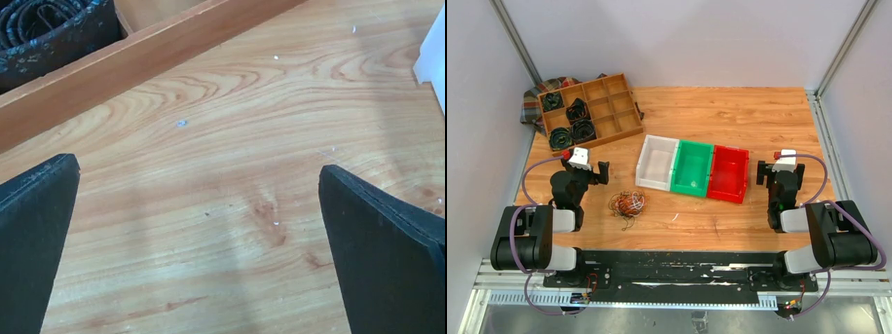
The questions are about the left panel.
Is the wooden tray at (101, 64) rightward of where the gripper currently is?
no
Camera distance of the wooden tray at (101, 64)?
about 9.6 inches
